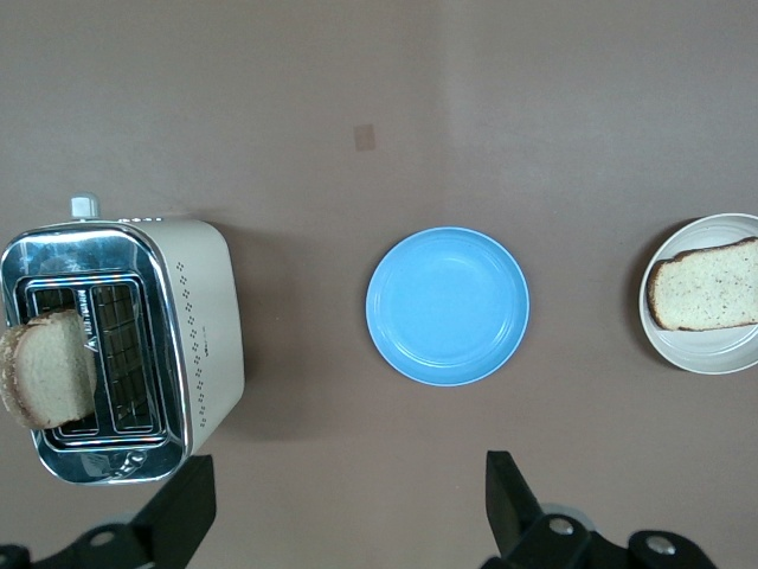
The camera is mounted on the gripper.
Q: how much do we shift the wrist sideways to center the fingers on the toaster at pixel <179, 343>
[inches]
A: 6.9 in left
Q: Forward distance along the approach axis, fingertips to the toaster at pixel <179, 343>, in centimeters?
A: ~25.3 cm
